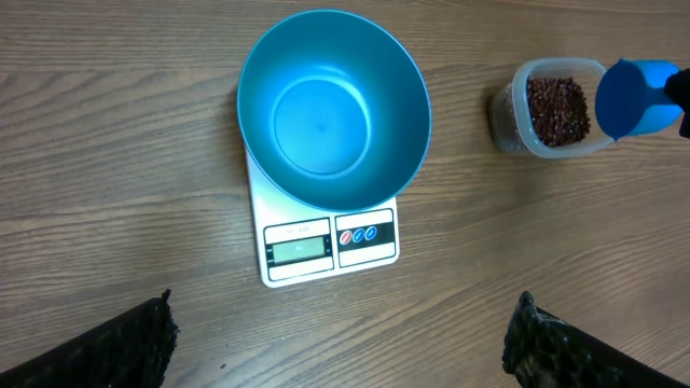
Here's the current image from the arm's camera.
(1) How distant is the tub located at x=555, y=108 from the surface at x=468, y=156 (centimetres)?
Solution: From the surface at x=468, y=156 to the tub located at x=555, y=108 it is 12.4 cm.
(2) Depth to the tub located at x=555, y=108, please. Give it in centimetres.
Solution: The camera depth at the tub located at x=555, y=108 is 44.0 cm.
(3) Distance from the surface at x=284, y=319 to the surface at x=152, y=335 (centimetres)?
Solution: Measured point to point, the surface at x=152, y=335 and the surface at x=284, y=319 are 28.9 cm apart.
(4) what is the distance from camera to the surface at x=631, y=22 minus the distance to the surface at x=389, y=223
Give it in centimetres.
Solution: Along the optical axis, the surface at x=631, y=22 lies beyond the surface at x=389, y=223 by 19.9 cm.
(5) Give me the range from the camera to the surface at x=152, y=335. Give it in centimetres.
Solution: Along the camera's viewing axis, the surface at x=152, y=335 is 8.5 cm out.
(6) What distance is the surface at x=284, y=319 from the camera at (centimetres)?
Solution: From the viewpoint of this photo, the surface at x=284, y=319 is 35.8 cm away.
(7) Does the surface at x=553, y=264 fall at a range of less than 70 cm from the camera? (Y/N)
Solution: Y
